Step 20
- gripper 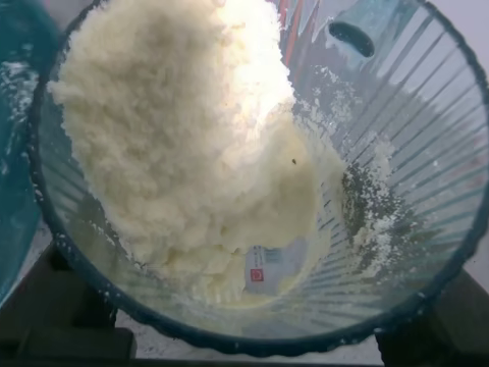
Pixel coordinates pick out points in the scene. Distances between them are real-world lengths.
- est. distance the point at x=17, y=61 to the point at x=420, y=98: 23 cm.
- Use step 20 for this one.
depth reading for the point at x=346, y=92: 12 cm.
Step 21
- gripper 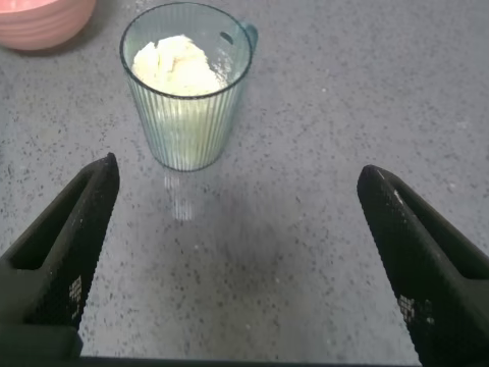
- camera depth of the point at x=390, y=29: 41 cm.
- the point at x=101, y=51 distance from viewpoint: 33 cm.
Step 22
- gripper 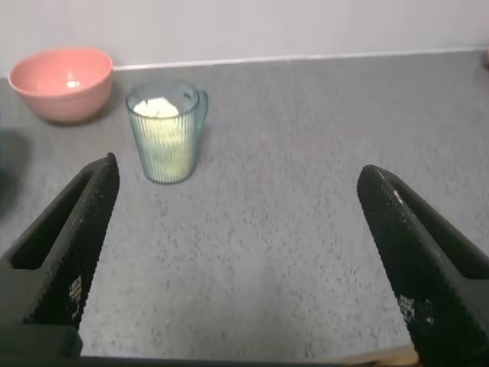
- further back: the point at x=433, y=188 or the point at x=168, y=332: The point at x=433, y=188.
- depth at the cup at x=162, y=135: 36 cm.
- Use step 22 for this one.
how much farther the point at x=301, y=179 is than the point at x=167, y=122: 10 cm.
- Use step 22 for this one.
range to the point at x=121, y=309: 30 cm.
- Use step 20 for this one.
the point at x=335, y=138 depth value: 13 cm.
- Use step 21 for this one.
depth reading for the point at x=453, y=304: 8 cm.
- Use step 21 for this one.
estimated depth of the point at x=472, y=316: 7 cm.
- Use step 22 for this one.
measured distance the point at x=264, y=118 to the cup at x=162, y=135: 23 cm.
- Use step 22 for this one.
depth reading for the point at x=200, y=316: 31 cm.
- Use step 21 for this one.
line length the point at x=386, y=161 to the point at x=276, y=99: 12 cm.
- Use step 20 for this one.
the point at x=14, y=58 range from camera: 20 cm.
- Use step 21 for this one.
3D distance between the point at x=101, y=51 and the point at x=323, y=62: 24 cm.
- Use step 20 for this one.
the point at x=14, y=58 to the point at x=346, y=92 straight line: 21 cm.
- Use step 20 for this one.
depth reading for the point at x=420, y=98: 10 cm.
